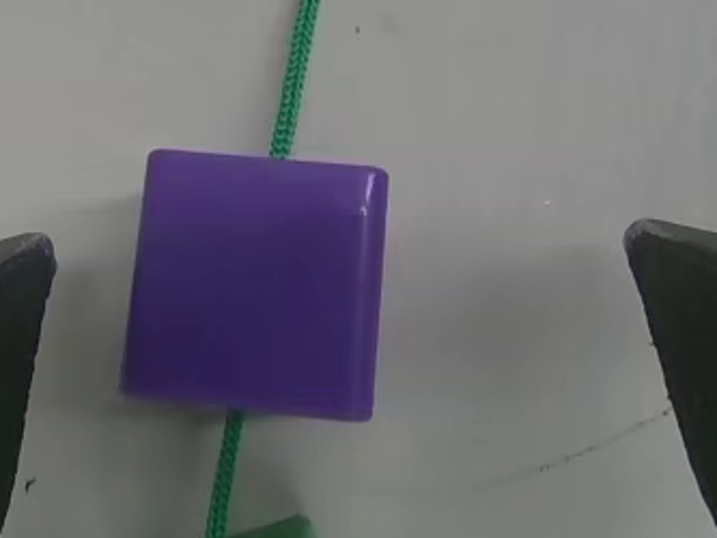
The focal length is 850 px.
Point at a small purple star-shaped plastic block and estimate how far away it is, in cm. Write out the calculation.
Pixel: (257, 250)
Edge pixels: (246, 409), (267, 160)
Apparent span = sqrt((267 - 246)**2 + (409 - 160)**2) = 250 px
Physical span ~ 2.7 cm
Distance = focal length * physical span / apparent span = 850 * 2.7 / 250 = 9.2 cm
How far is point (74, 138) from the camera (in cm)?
12.3
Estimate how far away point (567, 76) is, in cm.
11.7
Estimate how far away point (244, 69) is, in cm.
12.2
